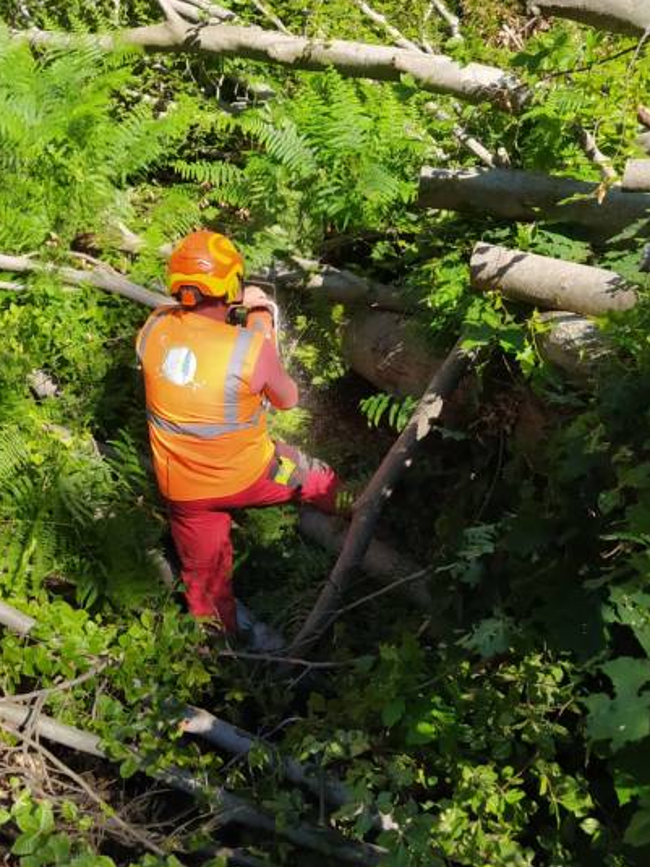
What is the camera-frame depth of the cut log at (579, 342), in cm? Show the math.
Edges: (539, 346), (608, 346)
True size across the line of sight ≈ 28.3 cm
Size in the image = 608 - 539 = 69 px
Focal length ≈ 820 px
Depth = focal length · true size / size in the image = 820 · 28.3 / 69 = 336.3 cm
